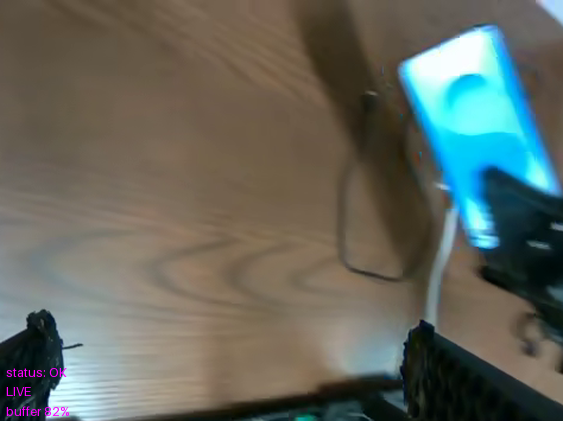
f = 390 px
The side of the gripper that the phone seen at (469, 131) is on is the right.
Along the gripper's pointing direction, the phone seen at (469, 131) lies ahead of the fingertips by 208 millimetres.
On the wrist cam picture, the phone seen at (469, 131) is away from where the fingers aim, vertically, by 3 millimetres up.
